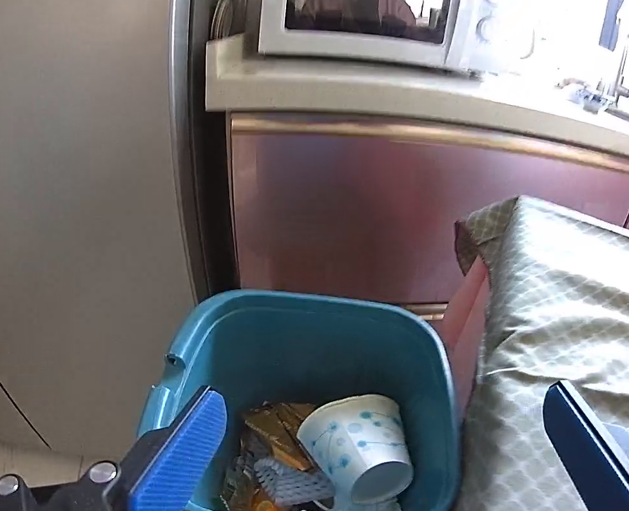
Find the distance between the spot at column 157, row 254 and the camera. Give it in cm.
=> 49.9 cm
Does the camera see the spot at column 408, row 64 from a shorter distance than the spot at column 354, row 439? True or false?
=> False
Is it the case that the spot at column 135, row 461 is closer to the camera than the spot at column 582, row 141? True or false?
=> True
Which is further into the scene, the spot at column 67, row 263 or the spot at column 624, row 470?
=> The spot at column 67, row 263
